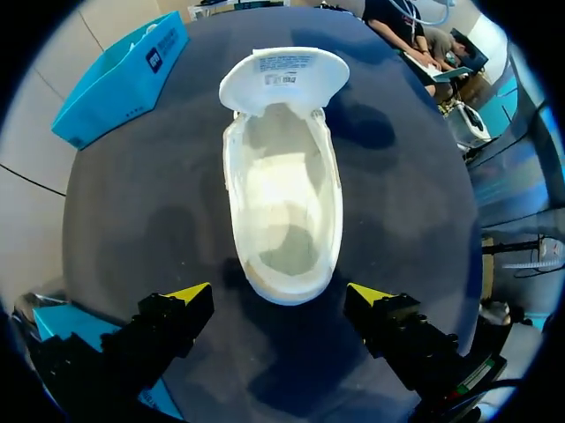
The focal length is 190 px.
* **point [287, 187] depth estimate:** 8 inches.
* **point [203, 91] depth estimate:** 11 inches.
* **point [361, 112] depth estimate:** 10 inches.
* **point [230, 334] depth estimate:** 8 inches.
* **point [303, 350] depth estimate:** 7 inches.
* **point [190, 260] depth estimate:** 8 inches.
